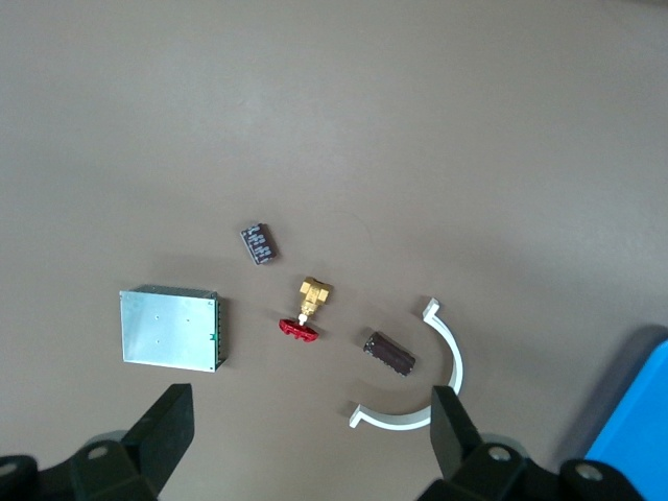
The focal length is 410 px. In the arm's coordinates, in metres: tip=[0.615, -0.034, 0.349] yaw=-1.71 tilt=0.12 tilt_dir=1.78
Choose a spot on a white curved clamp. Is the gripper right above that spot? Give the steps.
White curved clamp: at (415, 420)
Going straight down, the gripper lands at: (362, 267)
Gap right in the picture ≈ 0.069 m
Gap up in the picture ≈ -0.196 m
Picture right, in the arm's axes = (cos(yaw), sin(yaw)) = (cos(-1.71), sin(-1.71)) = (-0.139, -0.990)
Picture up, in the arm's axes = (-sin(yaw), cos(yaw)) = (0.990, -0.139)
Move = gap right * picture right + gap up * picture up = 0.069 * (-0.139, -0.990) + (-0.196) * (0.990, -0.139) = (-0.204, -0.041) m
Target = tip + move = (0.615, -0.034) + (-0.204, -0.041) = (0.411, -0.075) m
Distance to move = sqrt((-0.204)^2 + (-0.041)^2) = 0.208 m
Lined up (within 0.02 m)? 0.208 >= 0.02, so no
